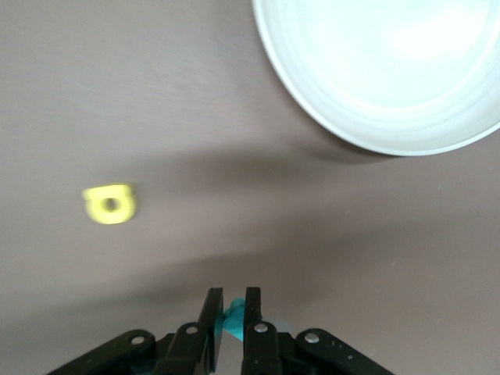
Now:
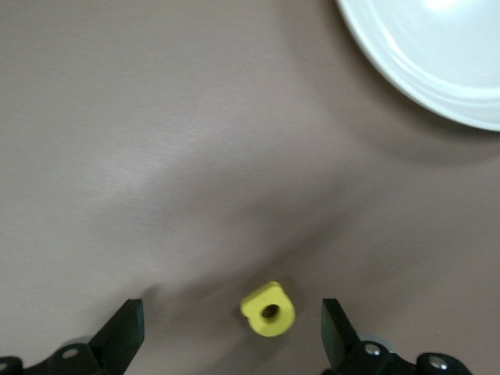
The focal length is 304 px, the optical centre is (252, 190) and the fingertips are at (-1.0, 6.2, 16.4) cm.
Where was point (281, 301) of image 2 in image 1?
[122, 198]
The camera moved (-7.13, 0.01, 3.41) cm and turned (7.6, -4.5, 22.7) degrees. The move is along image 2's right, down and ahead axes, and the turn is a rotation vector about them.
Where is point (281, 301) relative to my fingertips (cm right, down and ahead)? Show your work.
Match in image 1: (122, 198)
Lens distortion: small
Corrected for the turn = (122, 198) rotated by (-7.6, 4.5, -22.7) degrees = (167, 282)
Disparity in x = 167 − 281 = -114 px
Pixels from centre = 167 − 252 = -85 px
Depth = (focal length × move right − pixels from centre × move ahead) / disparity = (304 × (-7.13) − (-85) × 3.41) / (-114) = (-2167.52 − (-289.85)) / (-114) = -1877.67 / (-114) = 16.5 cm
Right of the camera = (x − centre x) × depth / focal length = (281 − 252) × 16.5 / 304 = 1.6 cm
Down from the camera = (y − centre y) × depth / focal length = (301 − 190) × 16.5 / 304 = 6.0 cm
From the fingertips = (right, down, depth) − fingertips = (1.6, 6.0, 16.5) − (-1.0, 6.2, 16.4) = (2.6, -0.2, 0.1) cm
Between the fingers? maybe
